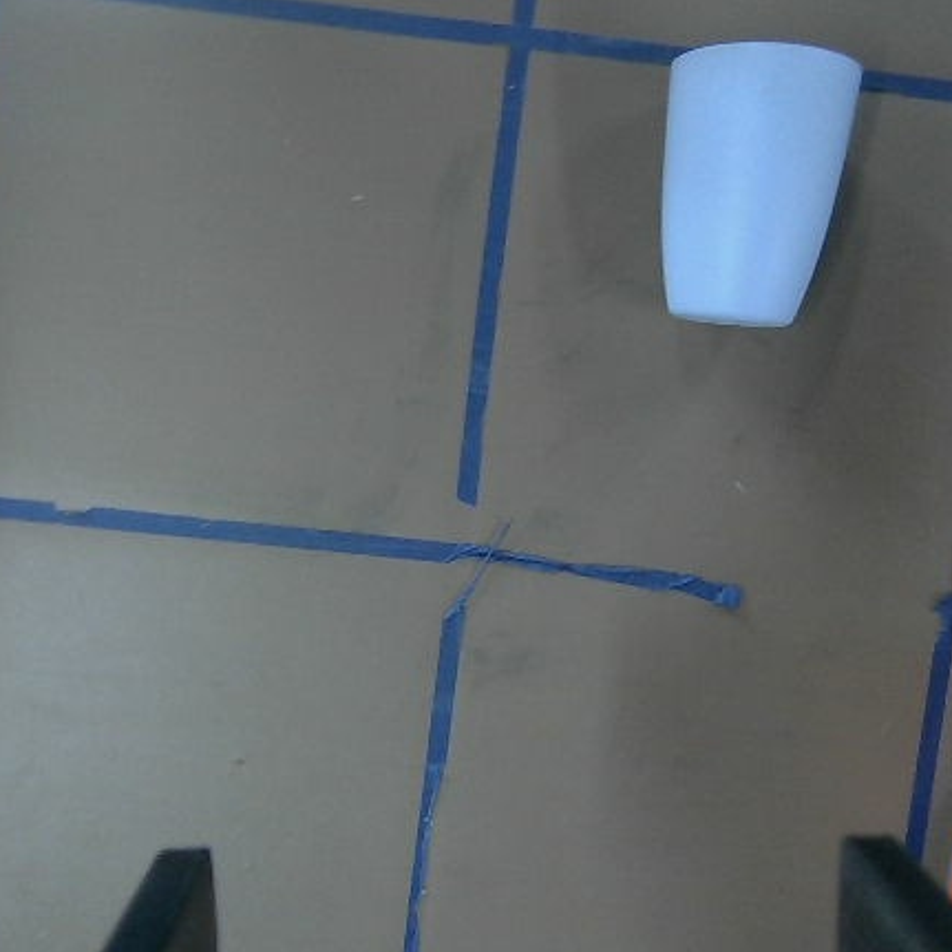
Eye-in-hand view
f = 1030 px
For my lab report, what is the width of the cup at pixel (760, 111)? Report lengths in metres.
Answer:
about 0.072 m
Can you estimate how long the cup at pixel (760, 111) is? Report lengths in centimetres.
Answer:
about 11.1 cm
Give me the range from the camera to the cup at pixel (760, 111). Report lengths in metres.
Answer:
about 0.414 m
